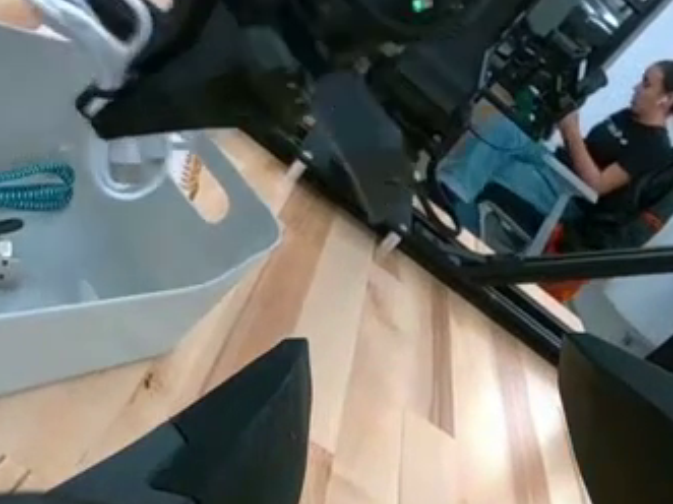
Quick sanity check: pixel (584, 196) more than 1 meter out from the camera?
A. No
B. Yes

B

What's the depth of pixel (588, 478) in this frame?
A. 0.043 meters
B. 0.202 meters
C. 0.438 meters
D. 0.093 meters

D

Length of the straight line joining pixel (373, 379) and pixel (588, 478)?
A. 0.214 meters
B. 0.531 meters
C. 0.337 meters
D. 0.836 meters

C

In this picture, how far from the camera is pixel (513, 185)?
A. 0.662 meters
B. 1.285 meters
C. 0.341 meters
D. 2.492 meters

D

